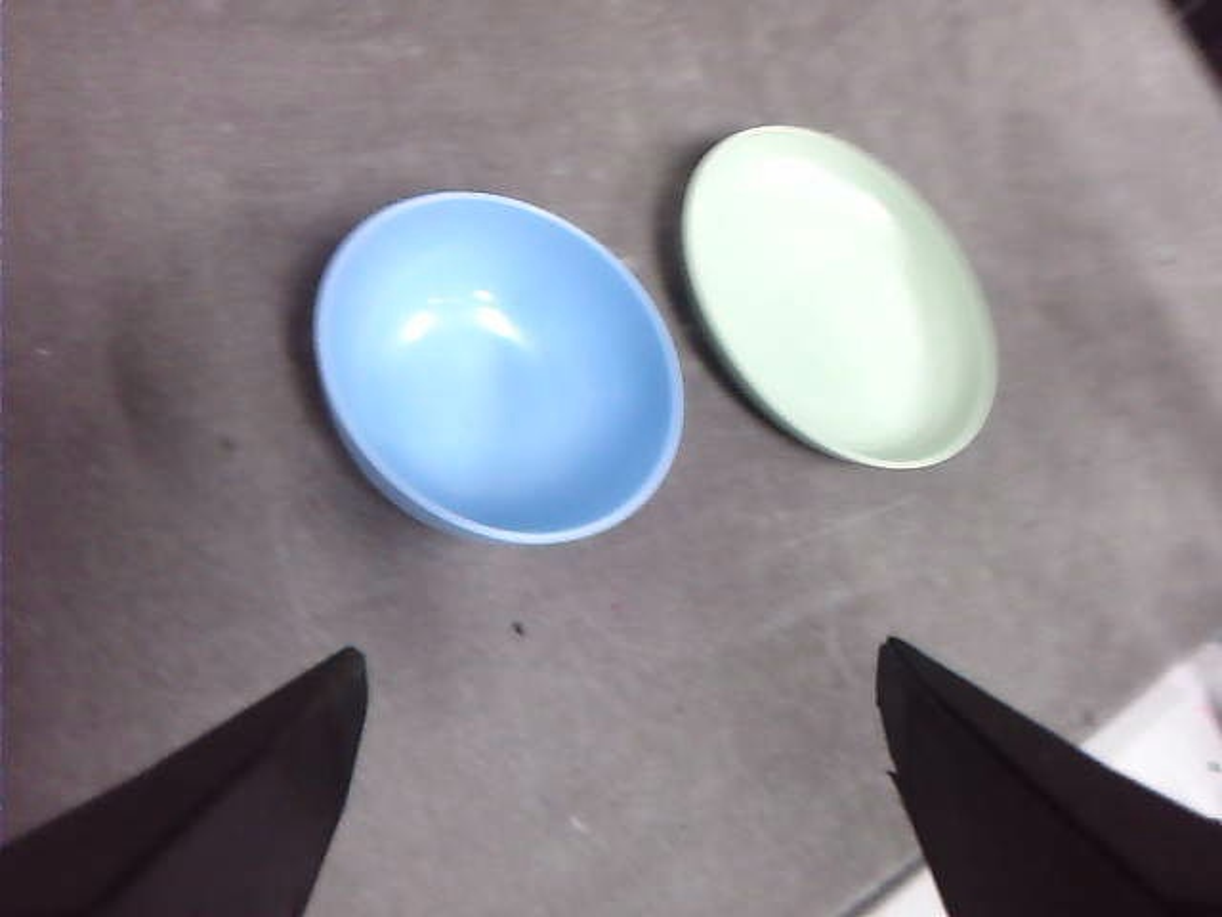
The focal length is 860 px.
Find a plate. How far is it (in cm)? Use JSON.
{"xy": [839, 289], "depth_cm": 49.0}
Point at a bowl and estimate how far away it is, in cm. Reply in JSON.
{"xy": [499, 362], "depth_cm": 36.2}
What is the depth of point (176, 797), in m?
0.082
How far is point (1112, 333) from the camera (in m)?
0.615
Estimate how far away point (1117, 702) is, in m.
0.482
